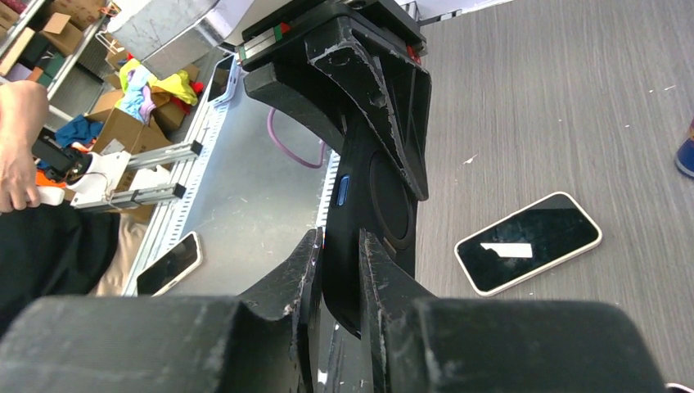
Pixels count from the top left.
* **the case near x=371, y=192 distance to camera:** 173 millimeters.
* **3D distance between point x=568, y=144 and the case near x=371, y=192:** 396 millimeters.
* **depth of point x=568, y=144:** 453 millimeters.
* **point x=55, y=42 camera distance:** 2593 millimeters.
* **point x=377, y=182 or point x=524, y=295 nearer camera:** Point x=377, y=182.
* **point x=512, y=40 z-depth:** 570 millimeters.
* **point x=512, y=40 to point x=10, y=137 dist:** 925 millimeters.
